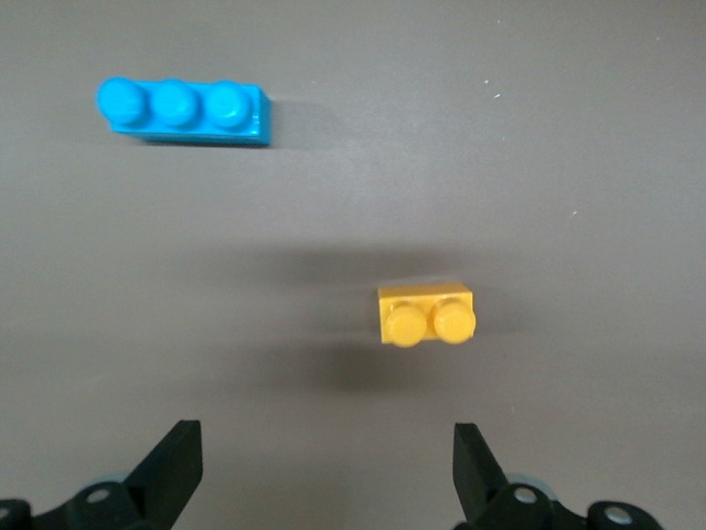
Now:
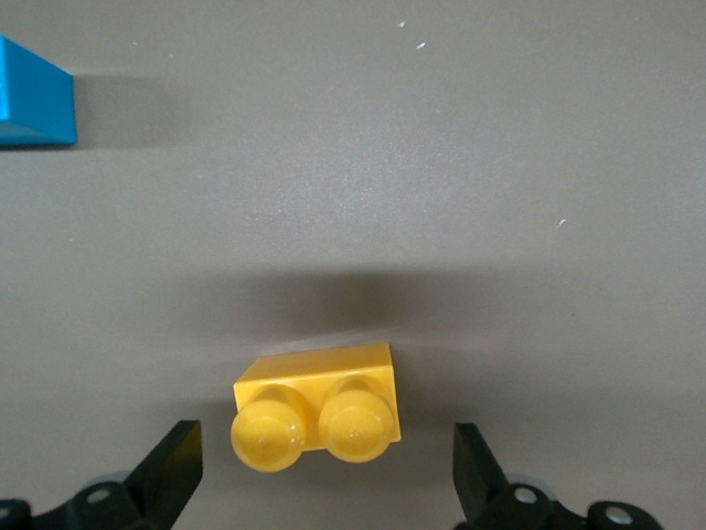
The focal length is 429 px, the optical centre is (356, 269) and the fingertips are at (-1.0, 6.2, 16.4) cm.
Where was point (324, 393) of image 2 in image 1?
[432, 306]
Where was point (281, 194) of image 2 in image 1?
[401, 186]
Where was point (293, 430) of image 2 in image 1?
[422, 323]
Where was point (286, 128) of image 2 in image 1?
[406, 144]
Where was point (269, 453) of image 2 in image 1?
[410, 335]
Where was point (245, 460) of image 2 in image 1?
[394, 339]
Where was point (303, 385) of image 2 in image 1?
[420, 302]
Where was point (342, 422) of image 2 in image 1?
[448, 320]
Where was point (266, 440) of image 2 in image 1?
[407, 327]
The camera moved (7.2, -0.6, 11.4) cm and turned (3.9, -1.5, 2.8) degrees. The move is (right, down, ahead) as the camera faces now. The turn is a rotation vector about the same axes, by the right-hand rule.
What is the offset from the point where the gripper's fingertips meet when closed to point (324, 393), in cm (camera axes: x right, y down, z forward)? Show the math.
Match in image 1: (432, 306)
Lens distortion: small
With the camera's turn undone = (432, 306) rotated by (-3.9, 1.5, -2.8) degrees = (447, 332)
Parallax in x = 447 − 324 = 123 px
Pixels from centre = 447 − 356 = 91 px
Depth = (focal length × move right − pixels from centre × move ahead) / parallax = (429 × 7.2 − 91 × 11.4) / 123 = (3088.8 − 1037.4) / 123 = 2051.4 / 123 = 16.7 cm
Right of the camera = (x − centre x) × depth / focal length = (324 − 356) × 16.7 / 429 = -1.2 cm
Down from the camera = (y − centre y) × depth / focal length = (393 − 269) × 16.7 / 429 = 4.8 cm
Offset = (right, down, depth) − fingertips = (-1.2, 4.8, 16.7) − (-1.0, 6.2, 16.4) = (-0.2, -1.4, 0.3) cm
Would closing now pinch that exact spot? maybe
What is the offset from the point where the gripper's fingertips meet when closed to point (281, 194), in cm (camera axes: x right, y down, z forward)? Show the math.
Match in image 1: (401, 186)
Lens distortion: small
With the camera's turn undone = (401, 186) rotated by (-3.9, 1.5, -2.8) degrees = (408, 213)
Parallax in x = 408 − 281 = 127 px
Pixels from centre = 408 − 356 = 52 px
Depth = (focal length × move right − pixels from centre × move ahead) / parallax = (429 × 7.2 − 52 × 11.4) / 127 = (3088.8 − 592.8) / 127 = 2496 / 127 = 19.7 cm
Right of the camera = (x − centre x) × depth / focal length = (281 − 356) × 19.7 / 429 = -3.4 cm
Down from the camera = (y − centre y) × depth / focal length = (194 − 269) × 19.7 / 429 = -3.4 cm
Offset = (right, down, depth) − fingertips = (-3.4, -3.4, 19.7) − (-1.0, 6.2, 16.4) = (-2.4, -9.6, 3.3) cm
Would closing now pinch that exact spot? no
